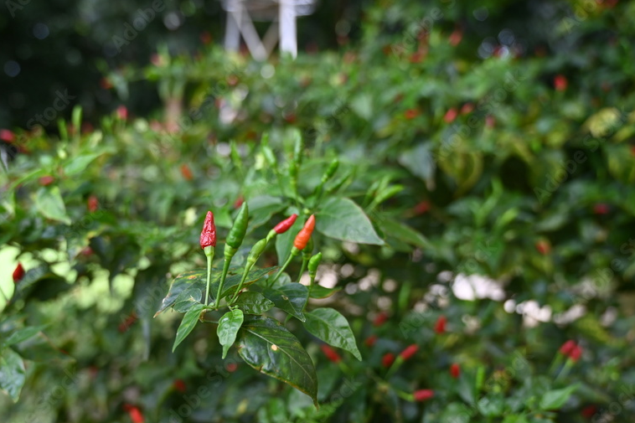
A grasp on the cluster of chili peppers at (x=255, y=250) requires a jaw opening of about 0.055 m.
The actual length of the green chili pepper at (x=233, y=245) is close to 0.057 m.
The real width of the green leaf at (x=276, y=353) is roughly 0.025 m.
